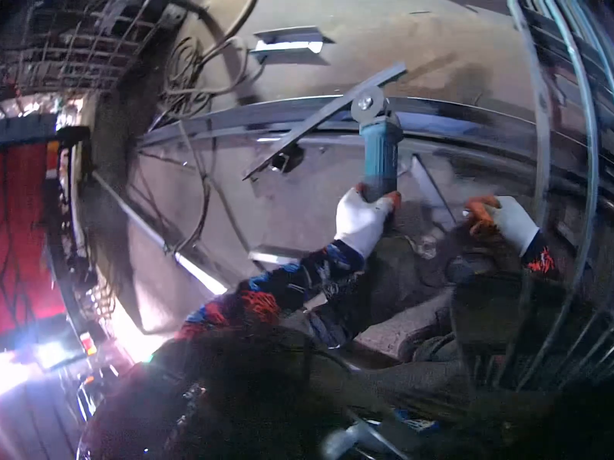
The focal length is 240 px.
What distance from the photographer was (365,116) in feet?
1.28

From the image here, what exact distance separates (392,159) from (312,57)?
45.8 cm

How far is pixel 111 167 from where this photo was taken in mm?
1474

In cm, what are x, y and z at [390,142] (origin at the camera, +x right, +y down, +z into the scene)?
(15.2, -15.9, 39.0)

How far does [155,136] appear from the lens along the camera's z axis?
1029 mm

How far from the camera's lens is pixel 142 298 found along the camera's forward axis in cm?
156.2

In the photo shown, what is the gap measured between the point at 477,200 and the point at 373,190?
0.19 metres

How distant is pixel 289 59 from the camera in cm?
60.9

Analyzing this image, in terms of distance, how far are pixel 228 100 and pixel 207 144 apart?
0.20m

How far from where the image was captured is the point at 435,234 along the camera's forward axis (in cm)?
49.8

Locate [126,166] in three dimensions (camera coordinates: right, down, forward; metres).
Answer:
(-1.297, -0.466, 1.285)

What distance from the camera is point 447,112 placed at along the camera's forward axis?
1.364ft

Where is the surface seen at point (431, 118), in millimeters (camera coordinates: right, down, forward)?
(281, -250, 434)

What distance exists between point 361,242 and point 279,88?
59.2 cm

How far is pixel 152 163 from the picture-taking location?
42.38 inches

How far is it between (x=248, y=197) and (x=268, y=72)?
1.451ft

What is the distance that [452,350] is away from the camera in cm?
42.3
